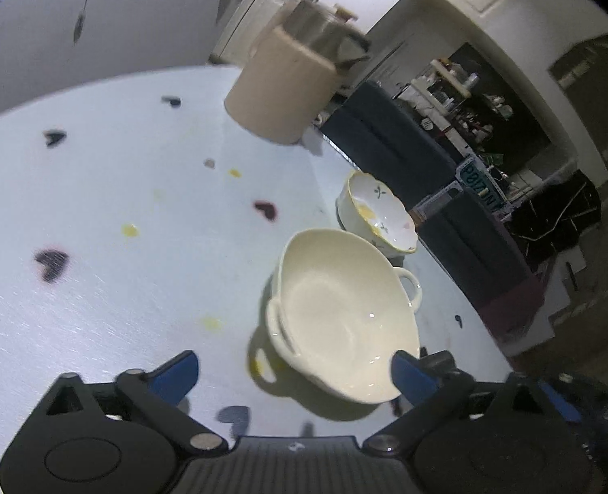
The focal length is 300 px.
- estimated depth of the spot at pixel x=458, y=388: 3 in
- measured depth of the spot at pixel x=364, y=182: 20 in
- measured depth of the spot at pixel x=53, y=151: 9 in
